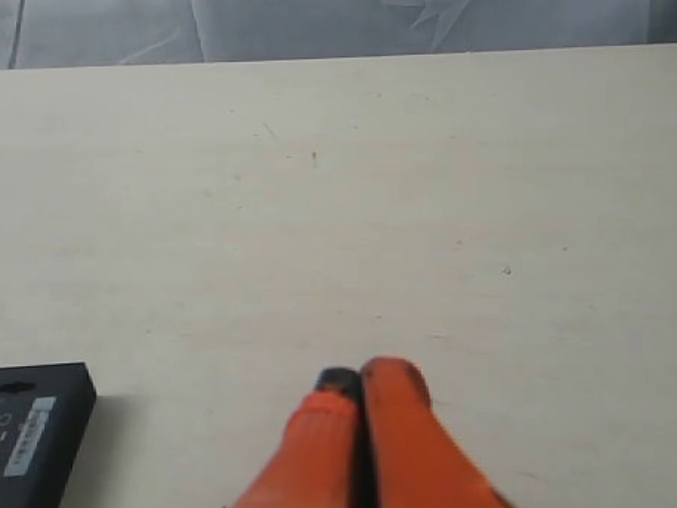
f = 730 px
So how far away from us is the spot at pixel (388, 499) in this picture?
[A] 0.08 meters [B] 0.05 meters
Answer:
A
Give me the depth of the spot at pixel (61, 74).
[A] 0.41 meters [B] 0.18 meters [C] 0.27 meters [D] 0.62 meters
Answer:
D
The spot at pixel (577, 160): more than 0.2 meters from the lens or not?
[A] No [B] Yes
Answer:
B
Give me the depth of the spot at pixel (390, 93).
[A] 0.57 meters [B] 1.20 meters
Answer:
A
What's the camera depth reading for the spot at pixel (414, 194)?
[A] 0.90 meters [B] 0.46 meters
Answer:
B
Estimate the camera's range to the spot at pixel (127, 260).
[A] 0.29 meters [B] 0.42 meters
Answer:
B
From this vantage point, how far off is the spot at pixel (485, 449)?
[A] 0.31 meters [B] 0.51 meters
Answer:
A
